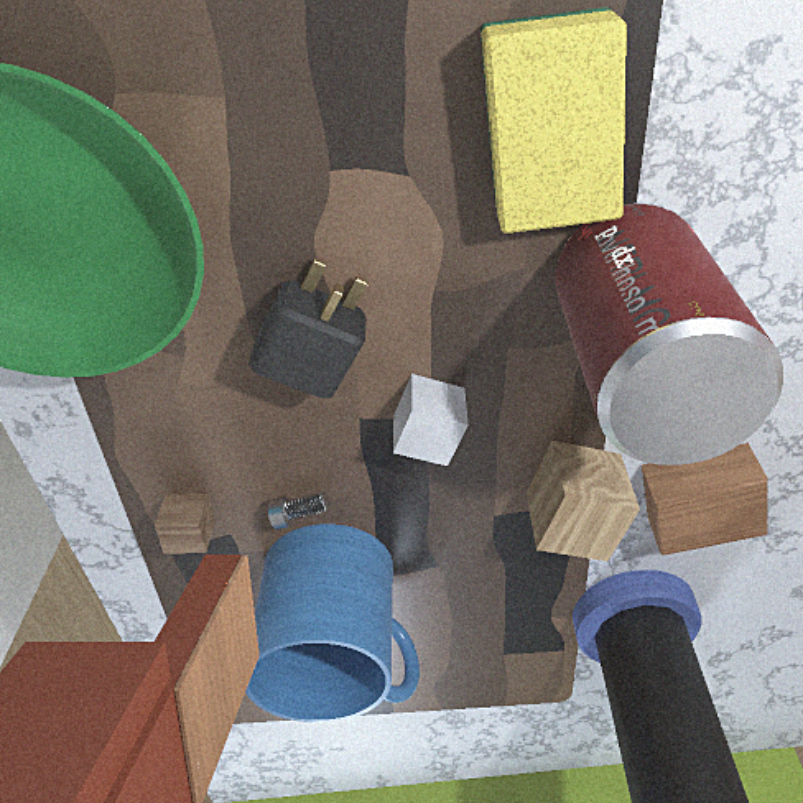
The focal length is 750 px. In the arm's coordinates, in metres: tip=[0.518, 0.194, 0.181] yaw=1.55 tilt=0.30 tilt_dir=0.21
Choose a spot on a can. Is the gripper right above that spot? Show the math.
Can: pixel (663, 339)
Where the gripper would land: (448, 74)
Offset right in the picture ≈ 0.072 m
Offset up in the picture ≈ -0.069 m
Picture right, in the arm's axes = (cos(yaw), sin(yaw)) = (cos(1.55), sin(1.55)) = (0.021, 1.000)
Picture up, in the arm's axes = (-sin(yaw), cos(yaw)) = (-1.000, 0.021)
Move = offset right × picture right + offset up × picture up = 0.072 × (0.021, 1.000) + (-0.069) × (-1.000, 0.021) = (0.071, 0.071) m
New position = tip + move = (0.518, 0.194) + (0.071, 0.071) = (0.589, 0.265) m
Length of the move = √(0.071² + 0.071²) = 0.100 m
Lined up (within 0.02 m)? 0.100 ≥ 0.02, so no
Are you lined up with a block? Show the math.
Block: pixel (430, 420)
Where the gripper would land: (448, 74)
Offset right in the picture ≈ -0.016 m
Offset up in the picture ≈ -0.167 m
Picture right, in the arm's axes = (cos(yaw), sin(yaw)) = (cos(1.55), sin(1.55)) = (0.021, 1.000)
Picture up, in the arm's axes = (-sin(yaw), cos(yaw)) = (-1.000, 0.021)
Move = offset right × picture right + offset up × picture up = -0.016 × (0.021, 1.000) + (-0.167) × (-1.000, 0.021) = (0.167, -0.020) m
New position = tip + move = (0.518, 0.194) + (0.167, -0.020) = (0.685, 0.174) m
Length of the move = √(0.167² + (-0.020)²) = 0.168 m
Lined up (within 0.02 m)? 0.168 ≥ 0.02, so no
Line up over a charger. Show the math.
Charger: pixel (310, 334)
Where the gripper would land: (448, 74)
Offset right in the picture ≈ -0.071 m
Offset up in the picture ≈ -0.109 m
Picture right, in the arm's axes = (cos(yaw), sin(yaw)) = (cos(1.55), sin(1.55)) = (0.021, 1.000)
Picture up, in the arm's axes = (-sin(yaw), cos(yaw)) = (-1.000, 0.021)
Move = offset right × picture right + offset up × picture up = -0.071 × (0.021, 1.000) + (-0.109) × (-1.000, 0.021) = (0.108, -0.073) m
New position = tip + move = (0.518, 0.194) + (0.108, -0.073) = (0.626, 0.121) m
Length of the move = √(0.108² + (-0.073)²) = 0.130 m
Already lined up (within 0.02 m)? 0.130 ≥ 0.02, so no
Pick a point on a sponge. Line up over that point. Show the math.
Sponge: pixel (556, 117)
Where the gripper would land: (448, 74)
Offset right in the picture ≈ 0.043 m
Offset up in the picture ≈ -0.011 m
Picture right, in the arm's axes = (cos(yaw), sin(yaw)) = (cos(1.55), sin(1.55)) = (0.021, 1.000)
Picture up, in the arm's axes = (-sin(yaw), cos(yaw)) = (-1.000, 0.021)
Move = offset right × picture right + offset up × picture up = 0.043 × (0.021, 1.000) + (-0.011) × (-1.000, 0.021) = (0.012, 0.043) m
New position = tip + move = (0.518, 0.194) + (0.012, 0.043) = (0.530, 0.237) m
Length of the move = √(0.012² + 0.043²) = 0.045 m
Already lined up (within 0.02 m)? 0.045 ≥ 0.02, so no
